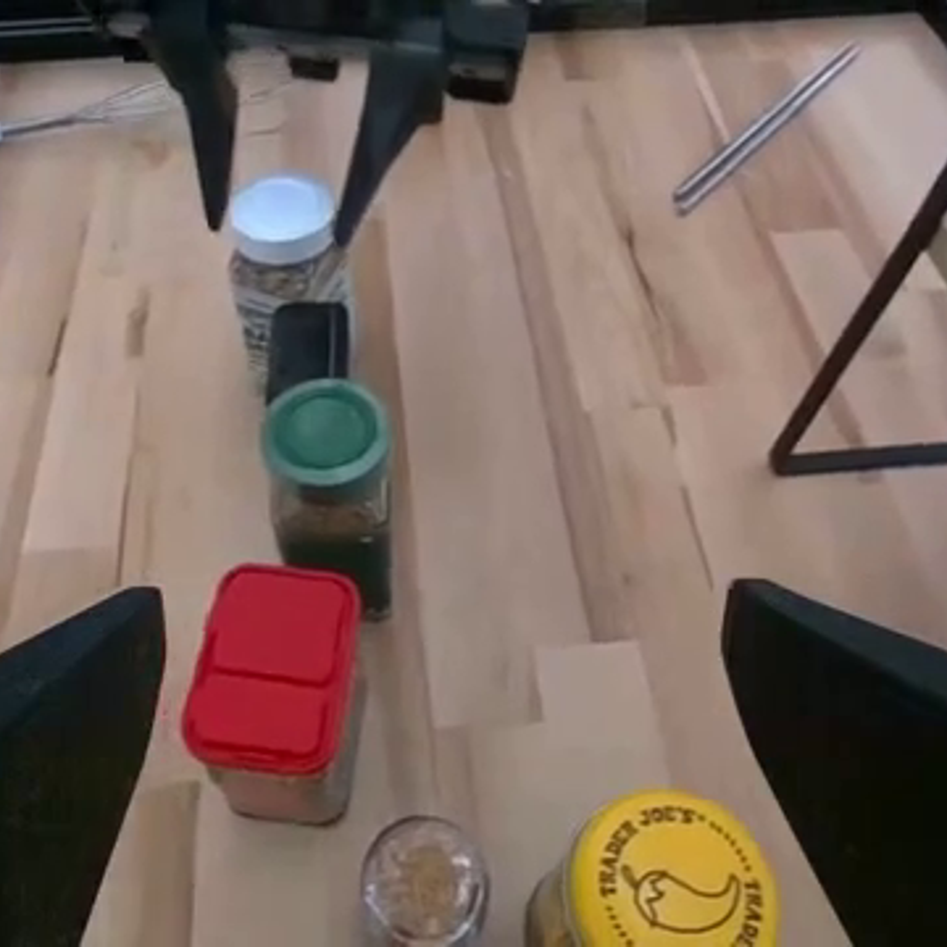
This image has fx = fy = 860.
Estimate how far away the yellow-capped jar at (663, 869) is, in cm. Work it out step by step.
True size ≈ 5.0 cm
Edges: (556, 869), (766, 869)
Size in pixels = 766 - 556 = 210 px
Distance = focal length × true size / size in pixels = 860 × 5.0 / 210 = 20.5 cm
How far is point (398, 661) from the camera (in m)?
0.353
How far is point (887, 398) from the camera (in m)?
0.423
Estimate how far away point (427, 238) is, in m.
0.500
